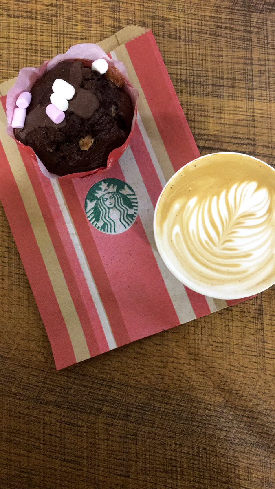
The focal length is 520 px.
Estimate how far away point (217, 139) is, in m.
0.379
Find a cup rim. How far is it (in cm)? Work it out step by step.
Location: (173, 271)
Opposite edges: (199, 157), (209, 296)
Size in the image = sqrt((209 - 199)**2 + (296 - 157)**2) = 139 px
Physical size ~ 9.1 cm
Distance from the camera = focal length * physical size / size in the image = 520 * 9.1 / 139 = 34.0 cm
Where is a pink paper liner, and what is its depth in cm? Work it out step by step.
Location: (38, 72)
Opposite edges: (44, 61), (116, 160)
Size in the image = sqrt((116 - 44)**2 + (160 - 61)**2) = 122 px
Physical size ~ 8.3 cm
Distance from the camera = focal length * physical size / size in the image = 520 * 8.3 / 122 = 35.4 cm
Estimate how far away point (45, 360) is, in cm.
37.8
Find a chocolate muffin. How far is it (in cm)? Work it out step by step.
Location: (80, 120)
Opposite edges: (41, 159), (120, 73)
Size in the image = sqrt((120 - 41)**2 + (159 - 73)**2) = 117 px
Physical size ~ 7.6 cm
Distance from the camera = focal length * physical size / size in the image = 520 * 7.6 / 117 = 33.8 cm
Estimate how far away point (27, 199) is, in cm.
38.4
